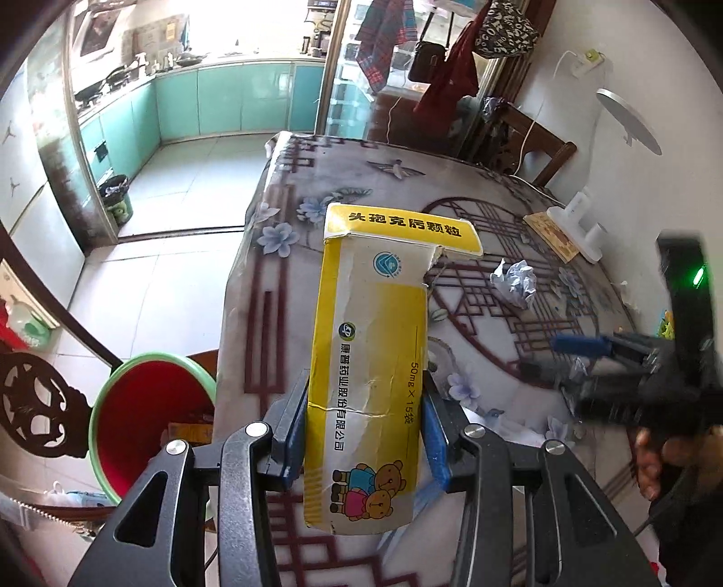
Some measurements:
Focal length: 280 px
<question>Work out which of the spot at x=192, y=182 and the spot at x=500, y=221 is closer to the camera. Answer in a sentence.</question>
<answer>I'd say the spot at x=500, y=221.</answer>
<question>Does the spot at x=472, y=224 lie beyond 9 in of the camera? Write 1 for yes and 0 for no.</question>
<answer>1</answer>
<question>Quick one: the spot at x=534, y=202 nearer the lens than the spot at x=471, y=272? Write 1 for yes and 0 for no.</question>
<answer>0</answer>
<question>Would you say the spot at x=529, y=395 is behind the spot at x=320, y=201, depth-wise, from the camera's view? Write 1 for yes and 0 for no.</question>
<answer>0</answer>
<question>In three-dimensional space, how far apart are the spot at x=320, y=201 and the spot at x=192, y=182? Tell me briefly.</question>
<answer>Roughly 69.3 in in a straight line.</answer>
